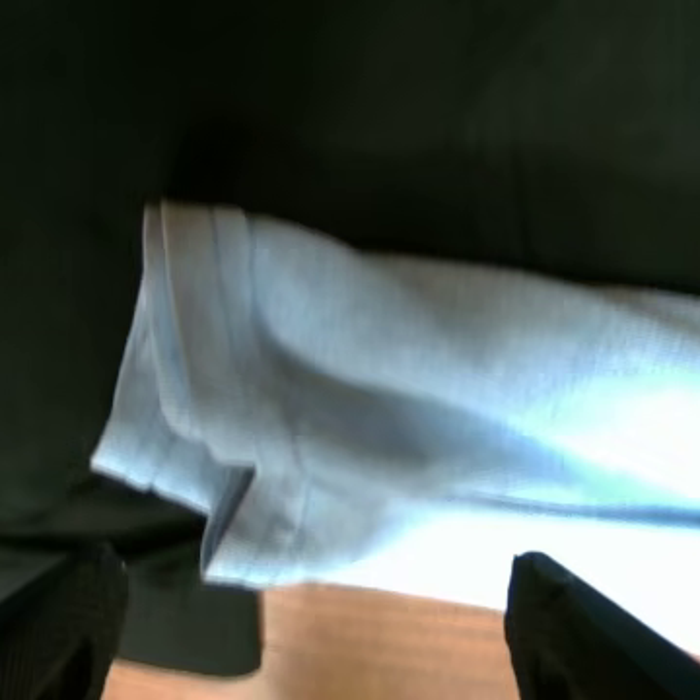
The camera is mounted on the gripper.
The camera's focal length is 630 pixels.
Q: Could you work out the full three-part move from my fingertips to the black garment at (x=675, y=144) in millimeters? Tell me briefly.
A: 73 mm right, 54 mm up and 61 mm forward in the gripper frame.
